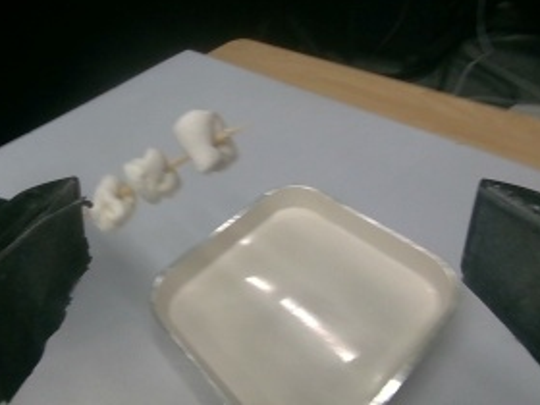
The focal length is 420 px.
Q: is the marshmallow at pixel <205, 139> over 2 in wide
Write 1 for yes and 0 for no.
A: 0
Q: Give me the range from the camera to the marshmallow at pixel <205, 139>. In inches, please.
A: ~6.7 in
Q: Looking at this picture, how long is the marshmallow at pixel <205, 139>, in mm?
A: ~26 mm
